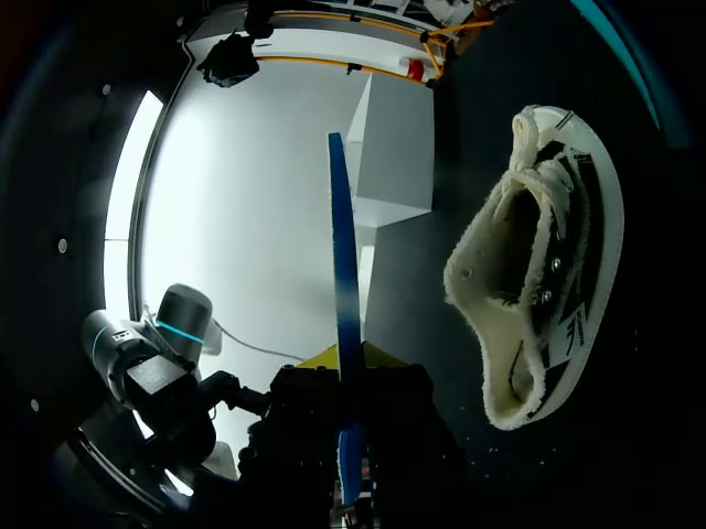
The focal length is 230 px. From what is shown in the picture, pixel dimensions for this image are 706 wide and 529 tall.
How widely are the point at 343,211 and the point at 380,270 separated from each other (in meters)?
0.599

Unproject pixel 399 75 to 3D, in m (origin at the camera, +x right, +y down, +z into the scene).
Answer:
(0.275, -1.132, 1.060)

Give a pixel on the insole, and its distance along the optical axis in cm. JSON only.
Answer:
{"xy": [343, 332], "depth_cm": 8.1}

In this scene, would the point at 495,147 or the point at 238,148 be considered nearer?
the point at 495,147

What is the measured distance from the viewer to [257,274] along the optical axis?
1538mm

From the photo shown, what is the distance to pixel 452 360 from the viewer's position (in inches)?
11.00

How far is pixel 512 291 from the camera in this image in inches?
5.95

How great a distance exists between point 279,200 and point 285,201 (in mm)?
41

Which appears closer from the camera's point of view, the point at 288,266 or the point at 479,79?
the point at 479,79

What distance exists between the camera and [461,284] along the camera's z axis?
6.17 inches

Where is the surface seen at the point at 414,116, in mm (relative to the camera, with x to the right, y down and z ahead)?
(117, -286, 383)

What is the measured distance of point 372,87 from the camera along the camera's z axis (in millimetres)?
365

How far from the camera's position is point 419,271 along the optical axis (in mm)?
425

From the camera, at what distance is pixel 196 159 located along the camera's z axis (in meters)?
1.396

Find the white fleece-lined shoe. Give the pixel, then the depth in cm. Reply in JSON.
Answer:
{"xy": [541, 266], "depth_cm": 8.6}

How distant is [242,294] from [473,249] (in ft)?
5.439

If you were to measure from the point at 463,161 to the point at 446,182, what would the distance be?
57 millimetres

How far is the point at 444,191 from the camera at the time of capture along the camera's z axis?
35.6 centimetres
